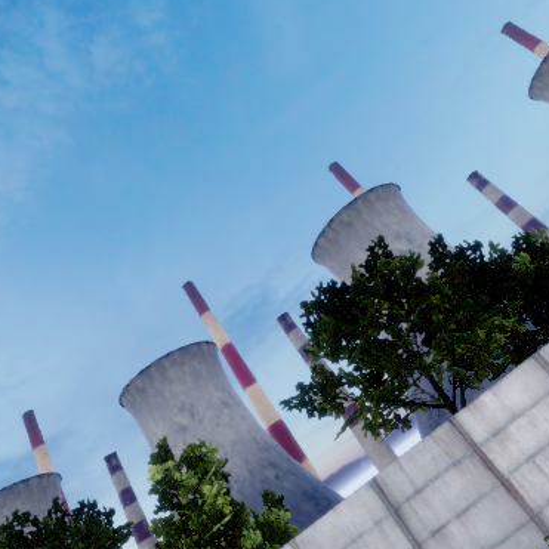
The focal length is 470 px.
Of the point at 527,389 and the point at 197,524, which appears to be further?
the point at 197,524

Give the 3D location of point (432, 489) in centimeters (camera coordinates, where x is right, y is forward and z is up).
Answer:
(431, 1391, -581)

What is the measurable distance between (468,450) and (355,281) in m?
6.43

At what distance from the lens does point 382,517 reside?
14.0 m

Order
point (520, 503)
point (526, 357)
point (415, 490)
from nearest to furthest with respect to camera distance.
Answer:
point (520, 503) → point (415, 490) → point (526, 357)

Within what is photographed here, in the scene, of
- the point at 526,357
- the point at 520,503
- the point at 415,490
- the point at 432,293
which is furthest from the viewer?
the point at 526,357

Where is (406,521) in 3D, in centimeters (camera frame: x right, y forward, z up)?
(356, 1390, -667)

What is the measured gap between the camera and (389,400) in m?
17.9

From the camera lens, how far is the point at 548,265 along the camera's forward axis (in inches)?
776

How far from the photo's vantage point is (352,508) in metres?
14.3

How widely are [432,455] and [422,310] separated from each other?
15.2 ft

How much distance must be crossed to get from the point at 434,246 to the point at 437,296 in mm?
4763

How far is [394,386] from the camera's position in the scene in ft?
64.7

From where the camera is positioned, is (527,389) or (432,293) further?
(432,293)

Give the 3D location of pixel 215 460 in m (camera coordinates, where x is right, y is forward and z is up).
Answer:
(-2.25, 18.30, -6.84)

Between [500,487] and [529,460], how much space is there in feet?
3.34

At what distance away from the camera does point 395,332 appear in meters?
17.2

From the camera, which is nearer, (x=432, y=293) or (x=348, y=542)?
(x=348, y=542)

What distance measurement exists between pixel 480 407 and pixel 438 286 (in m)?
3.87

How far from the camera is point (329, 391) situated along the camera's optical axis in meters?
18.3

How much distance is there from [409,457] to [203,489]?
7.77m

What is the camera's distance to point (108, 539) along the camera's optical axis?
2194 centimetres

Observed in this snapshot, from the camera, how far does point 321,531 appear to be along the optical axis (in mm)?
14342
